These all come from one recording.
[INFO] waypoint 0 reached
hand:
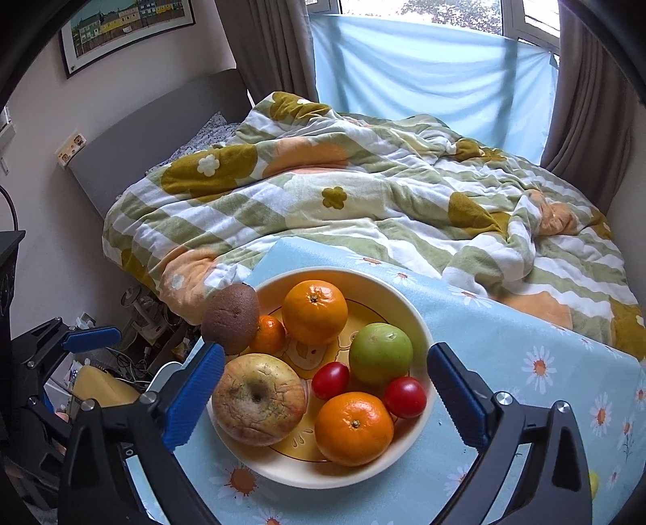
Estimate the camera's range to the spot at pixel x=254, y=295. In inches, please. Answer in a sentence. From the lens, the spot at pixel x=254, y=295 is about 8.3 inches away.
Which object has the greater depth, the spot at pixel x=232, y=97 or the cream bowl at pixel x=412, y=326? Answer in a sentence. In this photo, of the spot at pixel x=232, y=97 and the cream bowl at pixel x=412, y=326, the more distant one is the spot at pixel x=232, y=97.
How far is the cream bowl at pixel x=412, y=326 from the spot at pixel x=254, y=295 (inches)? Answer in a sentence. The actual distance between the cream bowl at pixel x=412, y=326 and the spot at pixel x=254, y=295 is close to 5.5 inches.
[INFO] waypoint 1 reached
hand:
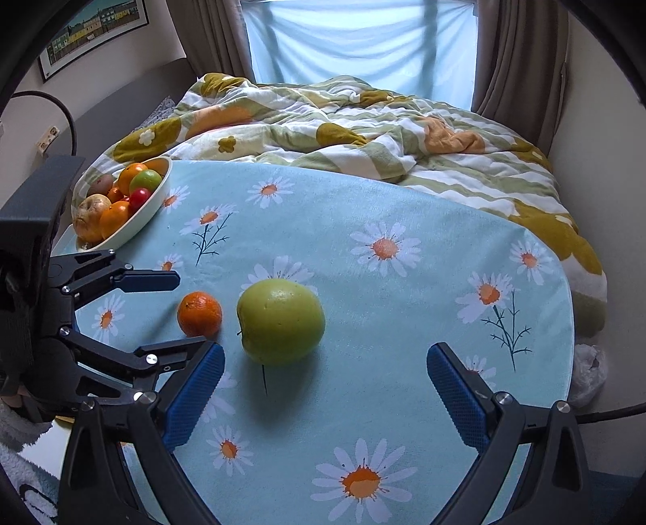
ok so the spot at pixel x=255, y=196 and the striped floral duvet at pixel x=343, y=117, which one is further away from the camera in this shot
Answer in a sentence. Of the spot at pixel x=255, y=196 and the striped floral duvet at pixel x=343, y=117, the more remote from the camera is the striped floral duvet at pixel x=343, y=117.
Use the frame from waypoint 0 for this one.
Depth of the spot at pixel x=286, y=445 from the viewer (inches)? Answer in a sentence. Seen from the camera, the spot at pixel x=286, y=445 lies at a depth of 6.7 inches.
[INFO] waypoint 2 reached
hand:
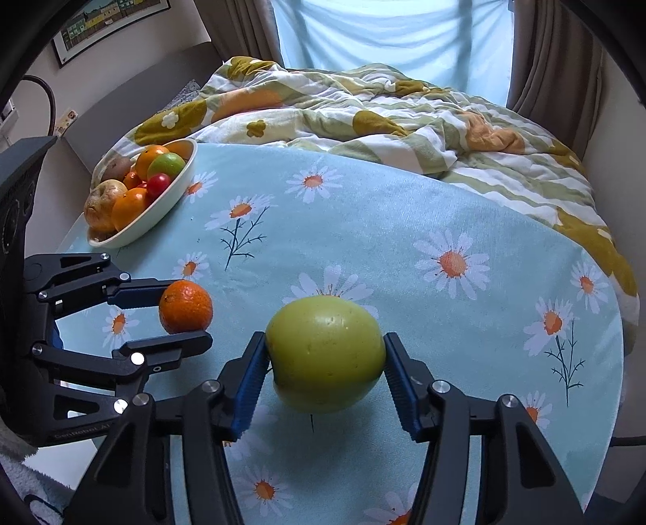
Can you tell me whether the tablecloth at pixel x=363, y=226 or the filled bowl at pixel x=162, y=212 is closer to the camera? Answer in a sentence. Of the tablecloth at pixel x=363, y=226 and the filled bowl at pixel x=162, y=212, the lower depth value goes to the tablecloth.
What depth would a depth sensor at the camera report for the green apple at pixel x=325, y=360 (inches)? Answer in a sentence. From the viewpoint of this photo, the green apple at pixel x=325, y=360 is 3.4 inches away.
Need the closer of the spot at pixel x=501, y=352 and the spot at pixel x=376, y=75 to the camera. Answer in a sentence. For the spot at pixel x=501, y=352 versus the spot at pixel x=376, y=75, closer to the camera is the spot at pixel x=501, y=352.
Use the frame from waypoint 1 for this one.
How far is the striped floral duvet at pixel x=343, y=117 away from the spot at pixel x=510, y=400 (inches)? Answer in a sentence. Taking depth into account, the striped floral duvet at pixel x=343, y=117 and the spot at pixel x=510, y=400 are 37.2 inches apart.
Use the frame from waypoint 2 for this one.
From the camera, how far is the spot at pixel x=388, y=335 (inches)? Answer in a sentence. From the lens, the spot at pixel x=388, y=335 is about 4.3 inches away.
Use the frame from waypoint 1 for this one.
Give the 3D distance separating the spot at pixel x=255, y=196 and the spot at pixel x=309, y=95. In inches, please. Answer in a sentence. The distance separating the spot at pixel x=255, y=196 and the spot at pixel x=309, y=95 is roughly 32.2 inches.
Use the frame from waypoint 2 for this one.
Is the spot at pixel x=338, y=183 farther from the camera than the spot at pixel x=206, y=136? No
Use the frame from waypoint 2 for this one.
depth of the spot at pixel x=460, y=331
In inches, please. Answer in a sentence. The spot at pixel x=460, y=331 appears at a camera distance of 5.4 inches.
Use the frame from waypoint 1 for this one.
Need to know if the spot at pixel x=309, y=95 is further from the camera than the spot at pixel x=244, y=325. Yes
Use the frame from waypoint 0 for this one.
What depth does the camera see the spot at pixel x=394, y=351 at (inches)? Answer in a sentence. Along the camera's viewing axis, the spot at pixel x=394, y=351 is 6.7 inches out.
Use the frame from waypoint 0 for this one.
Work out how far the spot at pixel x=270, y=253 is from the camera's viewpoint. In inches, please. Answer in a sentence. The photo places the spot at pixel x=270, y=253 at a depth of 12.4 inches.
